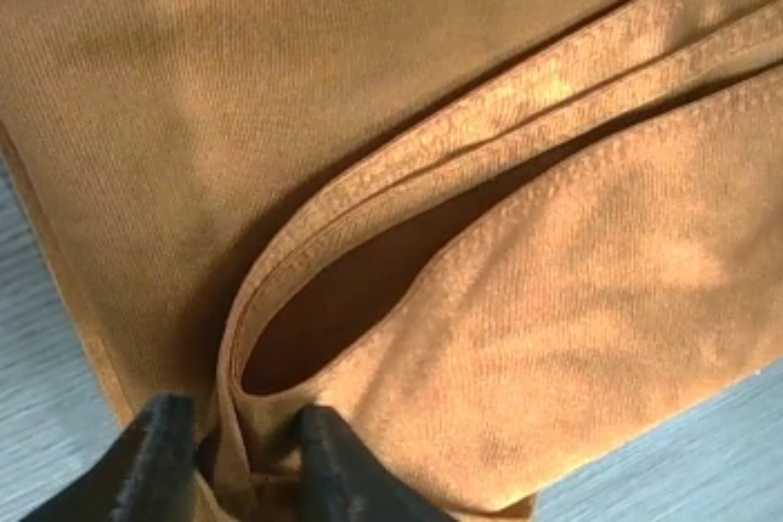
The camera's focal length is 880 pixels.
1. my fingertips and the napkin at pixel (440, 170): how far apart (centimetres)? Return JSON.
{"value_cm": 5.7}
